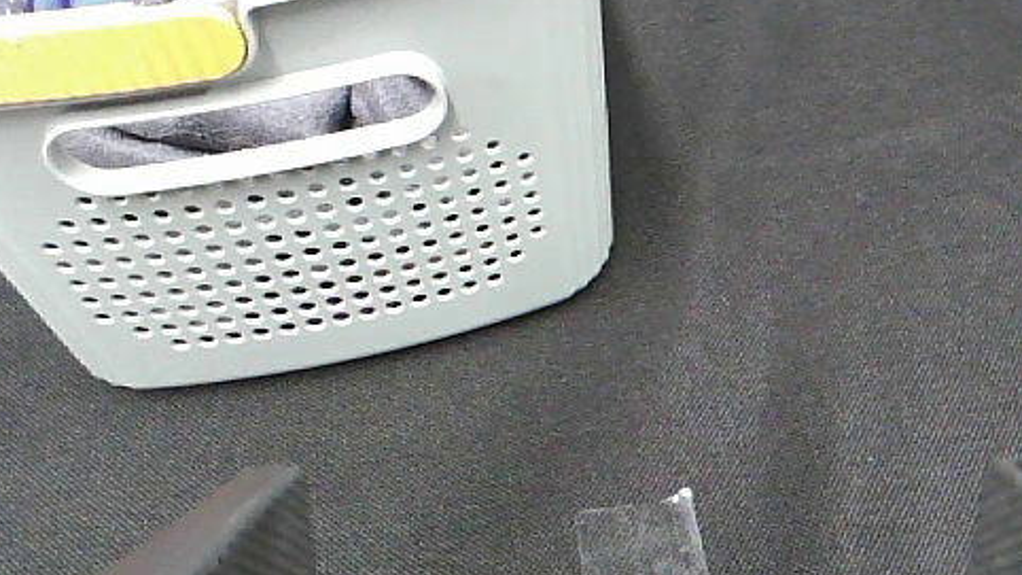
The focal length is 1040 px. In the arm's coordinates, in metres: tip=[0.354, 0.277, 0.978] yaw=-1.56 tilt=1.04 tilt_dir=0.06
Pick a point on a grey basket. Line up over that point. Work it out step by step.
Grey basket: at (391, 247)
Spot straight below the gripper: below the image
Offset right in the image ≈ -0.100 m
Offset up in the image ≈ 0.196 m
Image right, in the arm's axes = (cos(yaw), sin(yaw)) = (cos(-1.56), sin(-1.56)) = (0.011, -1.000)
Image up, in the arm's axes = (-sin(yaw), cos(yaw)) = (1.000, 0.011)
Move = offset right · image right + offset up · image up = -0.100 · (0.011, -1.000) + 0.196 · (1.000, 0.011) = (0.195, 0.102) m
New position = tip + move = (0.354, 0.277) + (0.195, 0.102) = (0.549, 0.379) m
Distance to move = √(0.195² + 0.102²) = 0.220 m
Lined up to begin with (within 0.02 m)? 0.220 ≥ 0.02, so no
